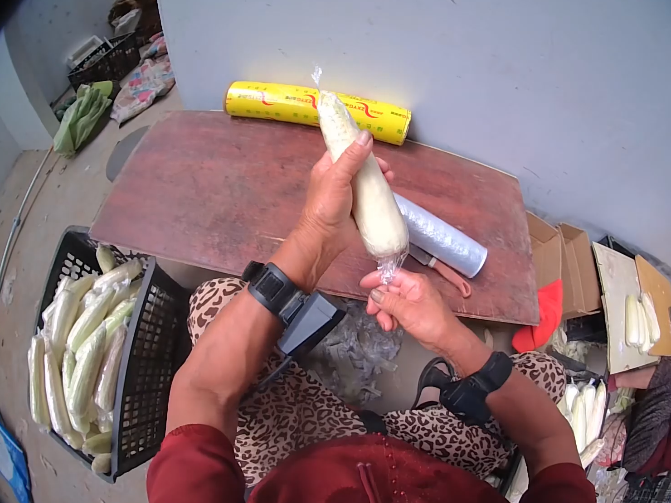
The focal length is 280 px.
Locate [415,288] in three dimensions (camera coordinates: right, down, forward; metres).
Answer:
(0.089, 0.042, 0.303)

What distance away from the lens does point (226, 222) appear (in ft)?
1.559

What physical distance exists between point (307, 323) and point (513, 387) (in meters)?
0.246

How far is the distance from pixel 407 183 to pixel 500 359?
16.05 inches

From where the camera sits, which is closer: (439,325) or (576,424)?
(439,325)

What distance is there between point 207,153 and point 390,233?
18.16 inches

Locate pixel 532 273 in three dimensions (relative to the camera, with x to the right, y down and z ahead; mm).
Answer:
(428, 43, 497)

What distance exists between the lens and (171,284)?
2.297 feet

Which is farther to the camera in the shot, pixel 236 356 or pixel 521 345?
pixel 521 345

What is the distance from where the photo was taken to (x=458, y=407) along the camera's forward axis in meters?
0.248

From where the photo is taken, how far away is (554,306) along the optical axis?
0.497m

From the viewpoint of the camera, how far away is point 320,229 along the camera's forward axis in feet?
0.857

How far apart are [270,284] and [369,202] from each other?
127 mm

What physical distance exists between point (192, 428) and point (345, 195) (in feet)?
0.833

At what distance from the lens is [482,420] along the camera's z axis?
0.245 m

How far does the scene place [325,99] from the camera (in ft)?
0.847

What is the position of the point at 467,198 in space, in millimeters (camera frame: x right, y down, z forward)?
(284, -120, 551)

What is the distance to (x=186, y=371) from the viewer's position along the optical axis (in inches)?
8.89

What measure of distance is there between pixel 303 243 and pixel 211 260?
0.255 m

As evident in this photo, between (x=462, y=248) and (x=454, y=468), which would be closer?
(x=454, y=468)

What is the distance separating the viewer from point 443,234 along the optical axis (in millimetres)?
438
